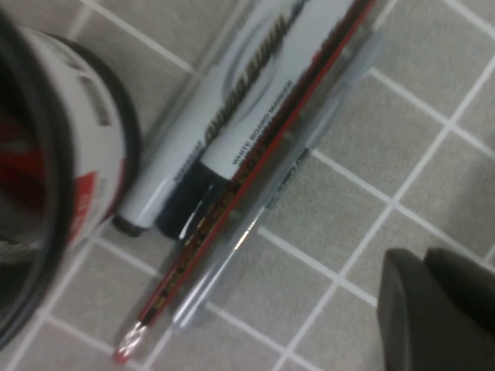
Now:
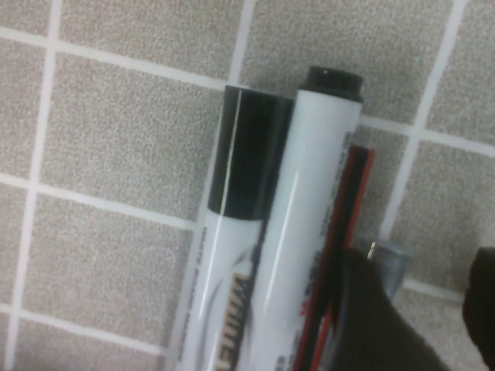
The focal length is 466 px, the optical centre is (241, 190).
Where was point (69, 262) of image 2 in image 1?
out of view
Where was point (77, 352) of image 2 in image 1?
[127, 50]
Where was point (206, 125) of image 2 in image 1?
out of view
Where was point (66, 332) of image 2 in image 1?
[124, 32]
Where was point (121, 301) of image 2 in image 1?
[175, 21]
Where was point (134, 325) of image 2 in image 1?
[179, 43]
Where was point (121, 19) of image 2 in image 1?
out of view
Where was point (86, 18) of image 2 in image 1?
out of view
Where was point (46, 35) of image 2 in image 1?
out of view
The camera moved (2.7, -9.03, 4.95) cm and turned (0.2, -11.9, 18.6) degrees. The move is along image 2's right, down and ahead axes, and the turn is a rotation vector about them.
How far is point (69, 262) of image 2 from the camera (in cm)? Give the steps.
Match in image 1: out of view, so can't triangulate
Estimated depth ≈ 13.4 cm
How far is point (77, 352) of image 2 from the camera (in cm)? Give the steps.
Match in image 1: (127, 50)
Lens distortion: small
Without the rotation = (127, 50) rotated by (-0.2, 11.9, -18.6) degrees = (188, 84)
Shift in y = 84 − 352 = -268 px
Pixels from centre = 84 − 190 = -106 px
Depth = (focal length × move down − pixels from centre × move ahead) ÷ shift = (466 × (-9.03) − (-106) × 4.95) ÷ (-268) = (-4207.98 − (-524.7)) ÷ (-268) = -3683.28 ÷ (-268) = 13.7 cm
